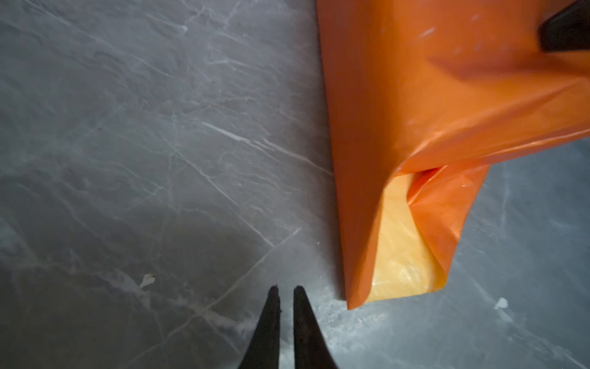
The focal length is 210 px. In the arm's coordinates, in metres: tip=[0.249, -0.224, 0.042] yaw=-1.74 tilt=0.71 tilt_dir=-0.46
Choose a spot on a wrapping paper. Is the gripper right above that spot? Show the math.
Wrapping paper: pixel (449, 96)
Going straight down, the gripper lands at: (276, 281)
Error right in the image ≈ 0.055 m
Error up in the image ≈ 0.076 m
Image right, in the arm's axes = (cos(yaw), sin(yaw)) = (cos(-1.74), sin(-1.74)) = (-0.168, -0.986)
Image up, in the arm's axes = (-sin(yaw), cos(yaw)) = (0.986, -0.168)
Move = error right × image right + error up × image up = 0.055 × (-0.168, -0.986) + 0.076 × (0.986, -0.168) = (0.066, -0.067) m
Goal = tip + move = (0.249, -0.224) + (0.066, -0.067) = (0.315, -0.291) m
Distance to move = √(0.066² + (-0.067)²) = 0.094 m
Lined up (within 0.02 m)? 0.094 ≥ 0.02, so no
